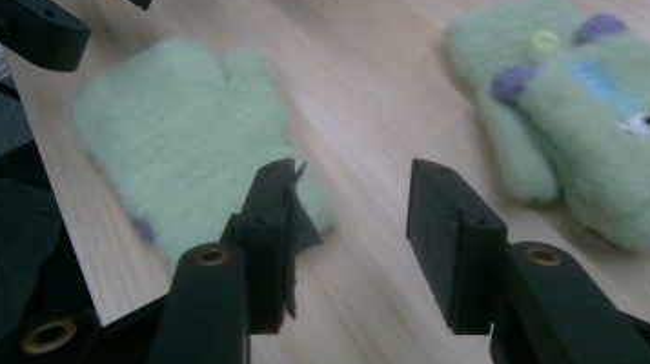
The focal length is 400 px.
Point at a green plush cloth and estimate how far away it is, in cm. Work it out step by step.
Pixel: (181, 122)
Opposite edges: (115, 185), (274, 86)
Apparent span = √((274 − 115)² + (185 − 86)²) = 187 px
Actual span ≈ 7.4 cm
Distance from the camera = focal length × actual span / apparent span = 400 × 7.4 / 187 = 15.8 cm
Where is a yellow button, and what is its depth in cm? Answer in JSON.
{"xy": [545, 40], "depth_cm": 15.8}
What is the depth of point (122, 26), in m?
0.217
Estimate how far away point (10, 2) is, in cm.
12.4
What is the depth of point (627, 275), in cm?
13.3
